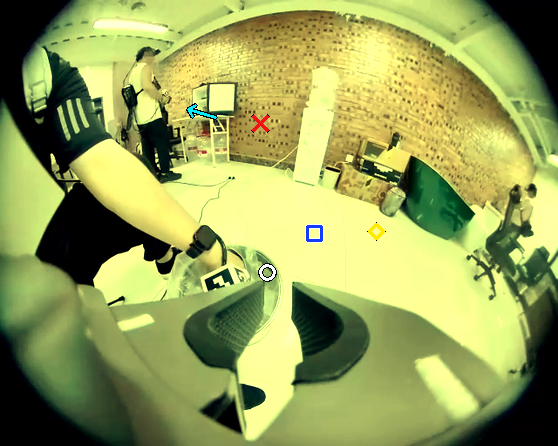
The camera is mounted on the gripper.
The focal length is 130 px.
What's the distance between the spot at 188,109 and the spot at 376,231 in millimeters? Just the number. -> 3427
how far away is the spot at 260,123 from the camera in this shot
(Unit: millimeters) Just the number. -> 1647
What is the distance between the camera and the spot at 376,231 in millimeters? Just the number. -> 966
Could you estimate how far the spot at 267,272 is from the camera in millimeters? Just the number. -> 334
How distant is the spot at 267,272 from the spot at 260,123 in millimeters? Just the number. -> 2029
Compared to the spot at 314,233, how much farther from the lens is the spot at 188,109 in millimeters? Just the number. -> 870
